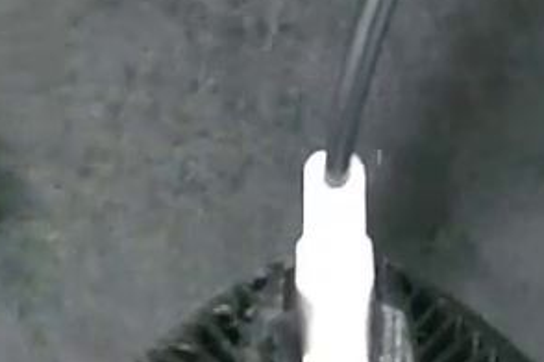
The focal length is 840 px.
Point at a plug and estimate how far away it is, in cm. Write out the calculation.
Position in the image: (335, 233)
Endpoints: (296, 289), (372, 289)
Span in pixels = 372 - 296 = 76 px
Real span ≈ 1.1 cm
Depth = focal length × real span / span in pixels = 840 × 1.1 / 76 = 12.2 cm
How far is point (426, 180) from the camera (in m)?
0.136
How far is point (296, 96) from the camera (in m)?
0.129
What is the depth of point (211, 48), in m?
0.125
